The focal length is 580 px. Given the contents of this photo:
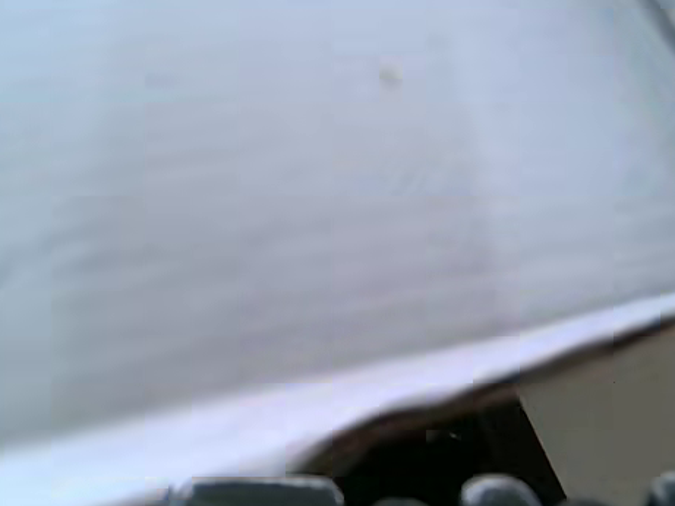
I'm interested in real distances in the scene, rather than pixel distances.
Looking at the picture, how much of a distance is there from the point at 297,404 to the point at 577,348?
0.175 ft

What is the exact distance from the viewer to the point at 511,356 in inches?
4.32

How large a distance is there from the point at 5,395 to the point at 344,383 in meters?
0.060

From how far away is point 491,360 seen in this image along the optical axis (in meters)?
0.108

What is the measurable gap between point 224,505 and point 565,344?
0.268ft

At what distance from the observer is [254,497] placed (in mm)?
47

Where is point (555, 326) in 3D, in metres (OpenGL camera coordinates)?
(0.045, -0.015, -0.120)

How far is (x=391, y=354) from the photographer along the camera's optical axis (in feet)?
0.371

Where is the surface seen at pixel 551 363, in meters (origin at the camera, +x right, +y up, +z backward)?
(0.040, -0.021, -0.110)

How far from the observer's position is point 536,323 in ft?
0.397

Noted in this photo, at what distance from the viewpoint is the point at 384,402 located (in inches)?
3.62

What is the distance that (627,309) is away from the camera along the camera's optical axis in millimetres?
122

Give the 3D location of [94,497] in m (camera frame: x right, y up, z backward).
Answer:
(-0.037, -0.038, -0.087)

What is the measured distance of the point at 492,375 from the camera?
4.08 inches

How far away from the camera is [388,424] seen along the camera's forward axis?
89 millimetres

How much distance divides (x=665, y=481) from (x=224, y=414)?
71mm

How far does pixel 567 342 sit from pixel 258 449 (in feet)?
0.202
